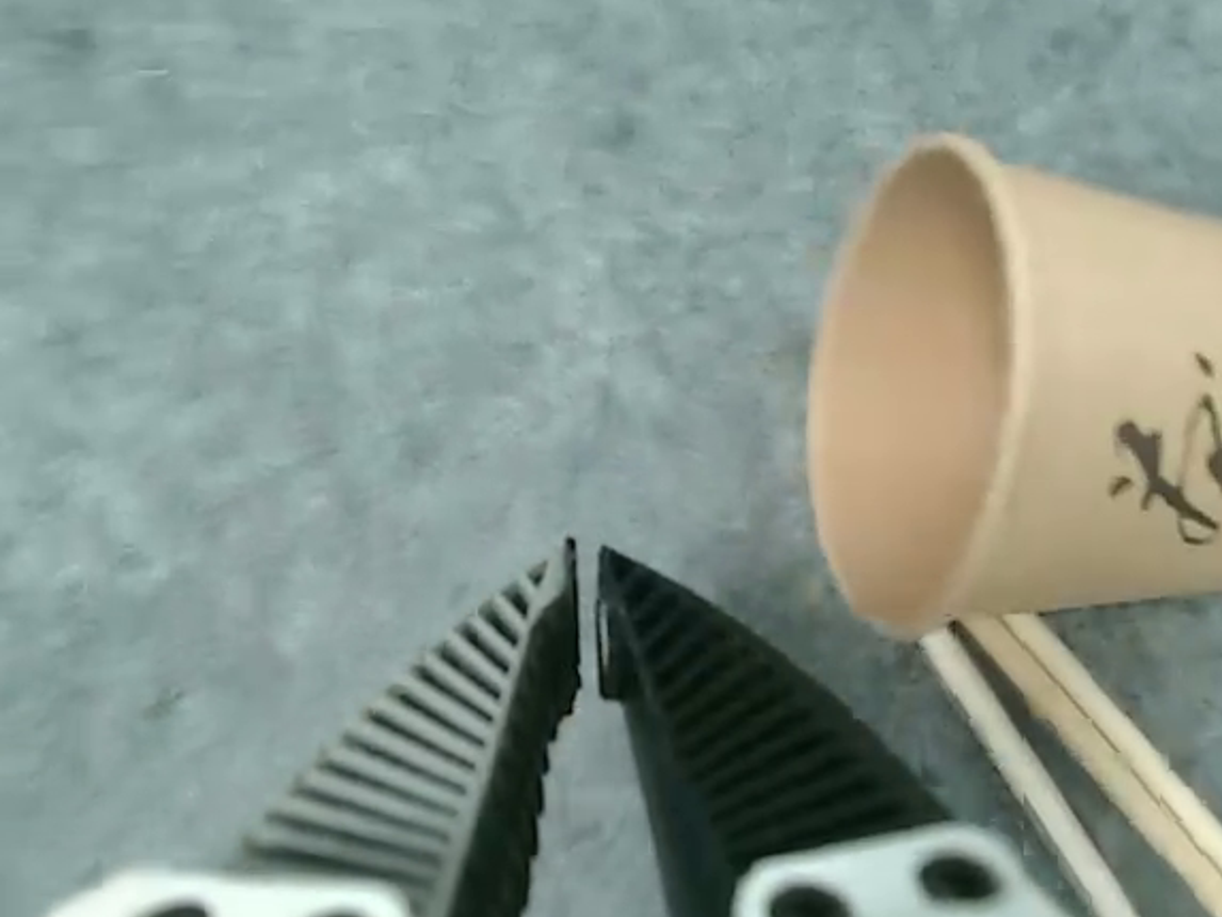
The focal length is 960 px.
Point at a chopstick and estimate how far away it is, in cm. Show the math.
Position in the image: (1058, 689)
Opposite edges: (1123, 812), (1172, 770)
Span in pixels = √((1172 - 1123)² + (812 - 770)²) = 65 px
True span ≈ 1.0 cm
Distance from the camera = focal length × true span / span in pixels = 960 × 1.0 / 65 = 14.8 cm
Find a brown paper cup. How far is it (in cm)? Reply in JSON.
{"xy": [1088, 397], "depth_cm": 10.5}
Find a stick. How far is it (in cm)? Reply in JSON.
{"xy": [1026, 775], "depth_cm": 16.1}
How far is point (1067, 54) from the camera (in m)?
0.190
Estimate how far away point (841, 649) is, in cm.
17.4
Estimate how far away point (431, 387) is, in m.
0.176
